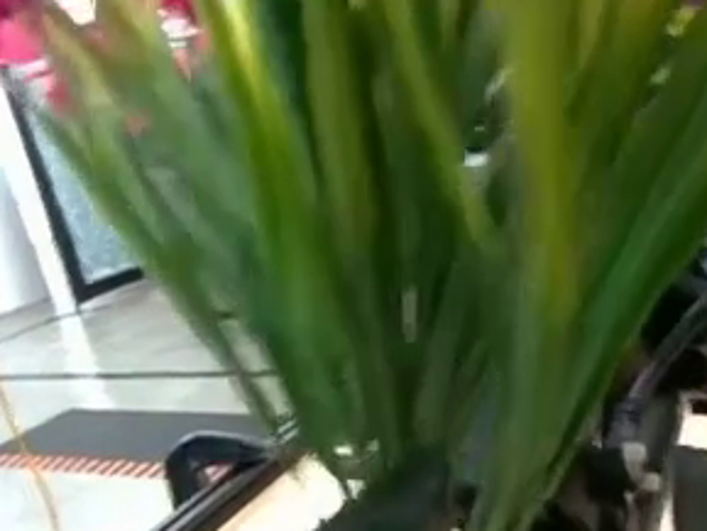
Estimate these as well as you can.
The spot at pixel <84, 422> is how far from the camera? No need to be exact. The spot at pixel <84, 422> sits about 140 in away.
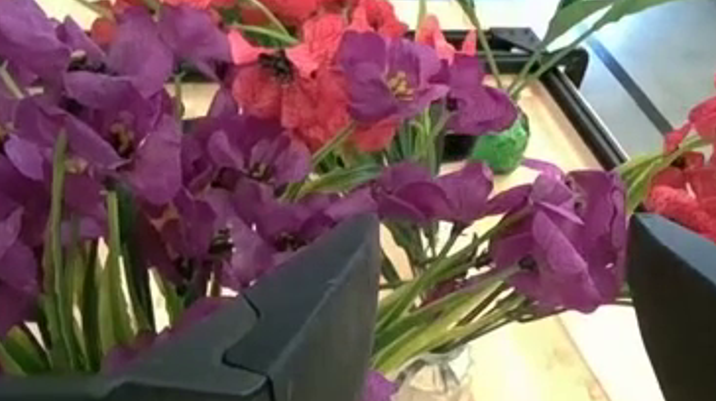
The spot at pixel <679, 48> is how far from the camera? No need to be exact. The spot at pixel <679, 48> sits about 103 in away.
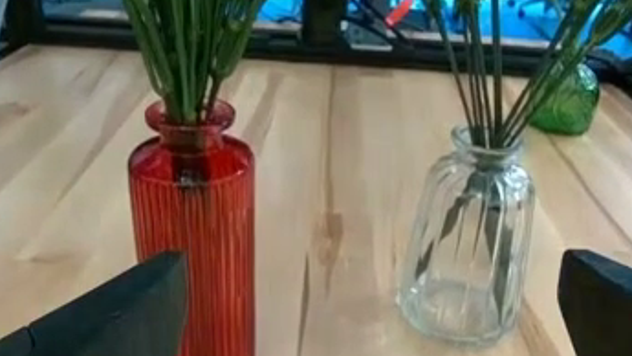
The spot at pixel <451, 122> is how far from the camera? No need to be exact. The spot at pixel <451, 122> sits about 23 in away.
